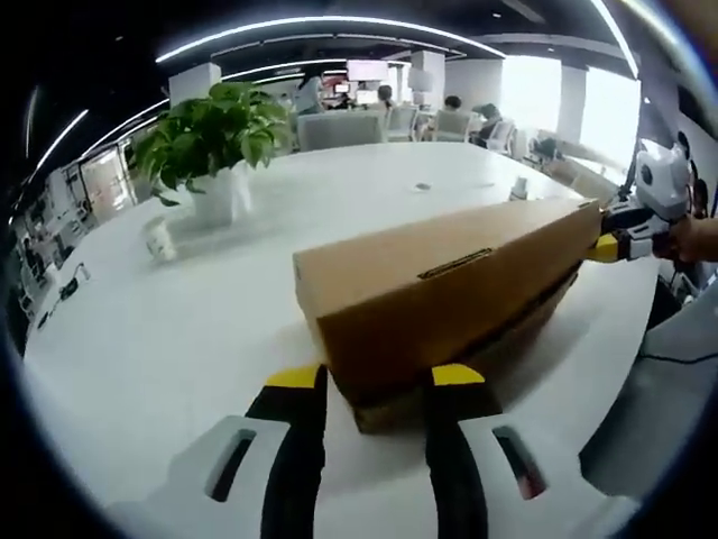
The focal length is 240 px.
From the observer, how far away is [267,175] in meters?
0.714

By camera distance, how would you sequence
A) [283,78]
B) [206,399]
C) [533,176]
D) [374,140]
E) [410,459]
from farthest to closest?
[283,78]
[374,140]
[533,176]
[206,399]
[410,459]

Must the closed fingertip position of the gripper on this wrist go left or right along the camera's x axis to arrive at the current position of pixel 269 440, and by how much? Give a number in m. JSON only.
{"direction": "left", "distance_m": 0.026}

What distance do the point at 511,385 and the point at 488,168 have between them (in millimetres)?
789

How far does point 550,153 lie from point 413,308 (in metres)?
4.960

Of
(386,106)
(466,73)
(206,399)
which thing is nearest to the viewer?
(206,399)

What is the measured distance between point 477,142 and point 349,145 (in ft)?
7.442

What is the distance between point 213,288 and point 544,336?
466 millimetres

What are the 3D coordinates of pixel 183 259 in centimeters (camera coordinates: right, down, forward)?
(-36.5, -0.2, 36.3)

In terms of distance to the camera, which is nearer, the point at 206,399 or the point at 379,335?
the point at 379,335

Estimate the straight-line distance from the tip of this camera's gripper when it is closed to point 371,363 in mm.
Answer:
43

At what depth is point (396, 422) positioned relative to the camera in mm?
173

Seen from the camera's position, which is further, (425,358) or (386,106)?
(386,106)

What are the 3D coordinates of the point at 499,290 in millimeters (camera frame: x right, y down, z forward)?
(65, 15, 106)

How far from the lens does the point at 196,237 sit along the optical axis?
42.3 centimetres

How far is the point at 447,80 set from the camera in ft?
15.146

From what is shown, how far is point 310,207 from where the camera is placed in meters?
0.498

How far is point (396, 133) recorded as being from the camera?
250.9 centimetres

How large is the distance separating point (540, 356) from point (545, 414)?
0.074 metres

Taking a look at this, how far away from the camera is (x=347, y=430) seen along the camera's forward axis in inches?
6.61

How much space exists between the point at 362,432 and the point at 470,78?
6.460 metres

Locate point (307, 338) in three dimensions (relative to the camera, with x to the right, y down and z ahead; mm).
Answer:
(-67, 85, 246)

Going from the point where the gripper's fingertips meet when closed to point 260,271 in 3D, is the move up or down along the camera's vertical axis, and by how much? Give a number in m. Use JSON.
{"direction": "up", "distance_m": 0.035}

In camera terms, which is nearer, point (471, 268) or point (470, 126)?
point (471, 268)

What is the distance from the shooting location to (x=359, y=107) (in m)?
2.913

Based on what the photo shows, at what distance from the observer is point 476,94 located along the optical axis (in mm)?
4149

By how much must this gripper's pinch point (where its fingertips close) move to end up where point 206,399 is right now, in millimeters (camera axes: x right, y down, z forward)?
(-169, 95, 51)
